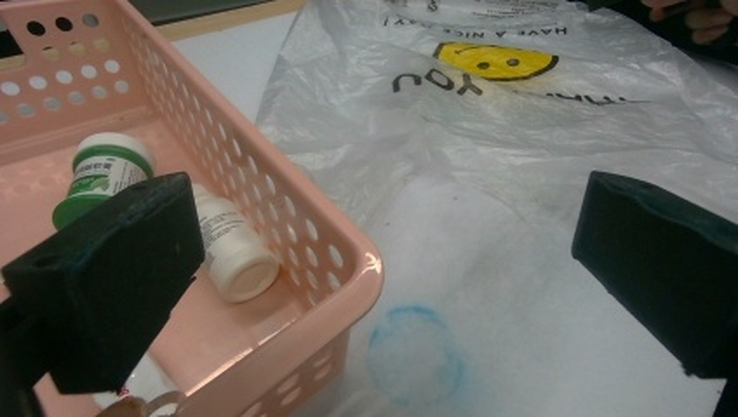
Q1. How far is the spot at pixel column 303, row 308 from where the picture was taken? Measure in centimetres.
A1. Roughly 18.6 centimetres.

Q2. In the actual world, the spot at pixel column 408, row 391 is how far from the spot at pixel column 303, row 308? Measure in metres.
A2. I'd say 0.062 metres.

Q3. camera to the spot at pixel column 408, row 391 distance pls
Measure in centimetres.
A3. Around 16.8 centimetres.

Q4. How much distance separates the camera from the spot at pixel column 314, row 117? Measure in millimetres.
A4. Roughly 307 millimetres from the viewpoint.

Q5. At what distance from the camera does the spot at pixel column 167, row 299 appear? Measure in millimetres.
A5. Roughly 73 millimetres.

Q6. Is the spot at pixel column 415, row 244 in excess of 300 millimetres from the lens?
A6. no

